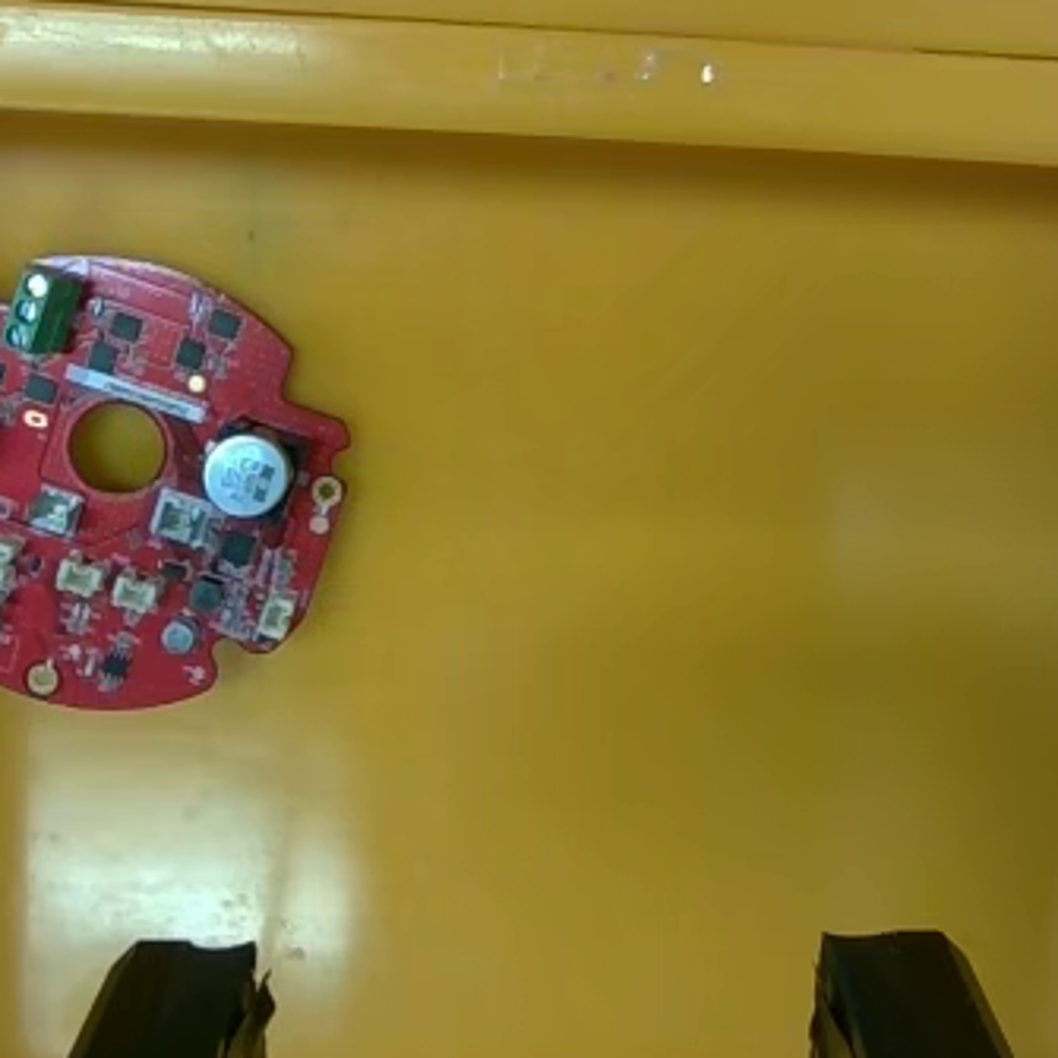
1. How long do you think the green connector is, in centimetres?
1.7
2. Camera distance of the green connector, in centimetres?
23.8
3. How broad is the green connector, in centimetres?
1.1
